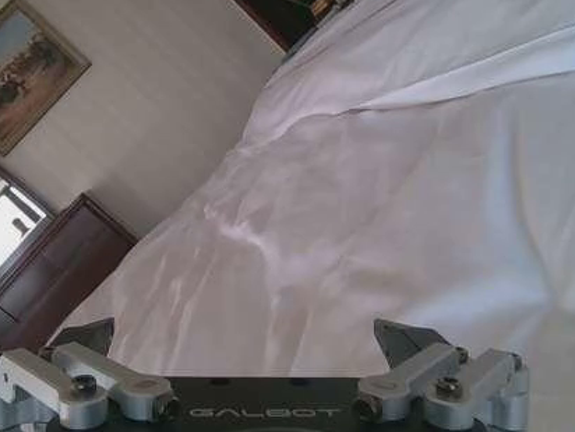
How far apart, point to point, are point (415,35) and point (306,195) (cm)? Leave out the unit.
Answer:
21.4
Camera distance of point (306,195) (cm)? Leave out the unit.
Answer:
63.8
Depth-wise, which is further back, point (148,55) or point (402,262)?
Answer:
point (148,55)
